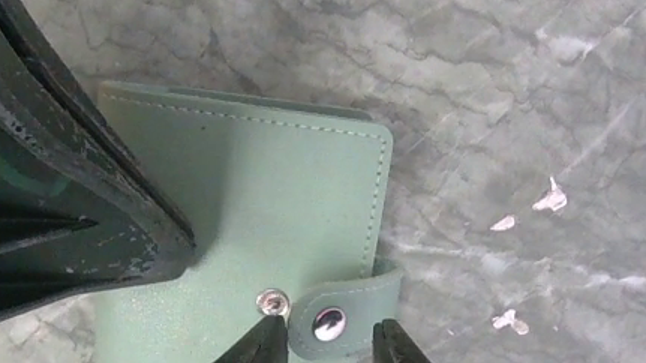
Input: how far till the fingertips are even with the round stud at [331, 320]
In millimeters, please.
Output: 7
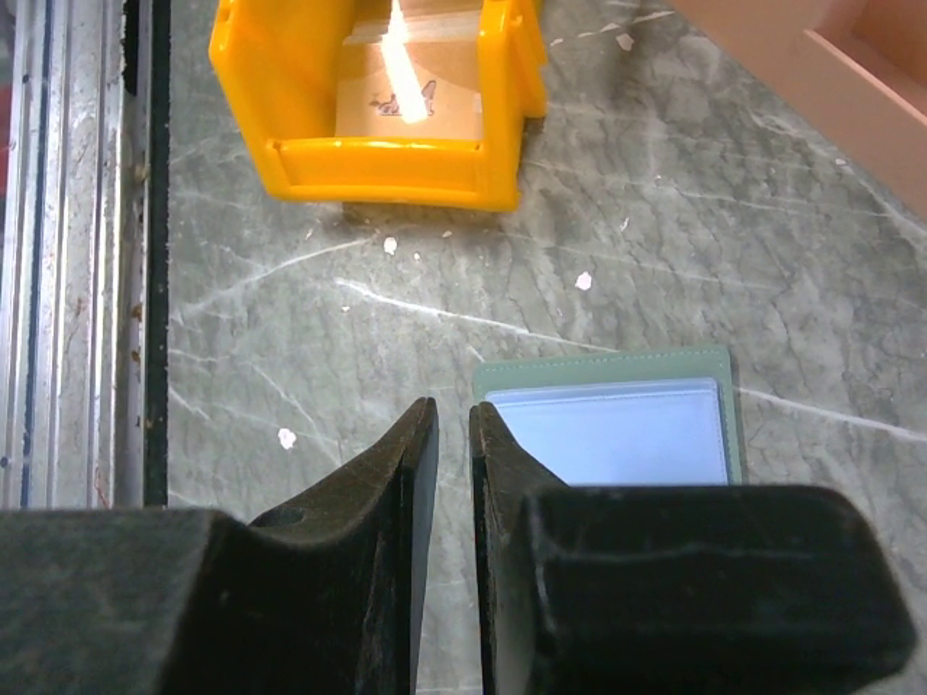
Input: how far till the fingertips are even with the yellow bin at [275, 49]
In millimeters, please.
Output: 168
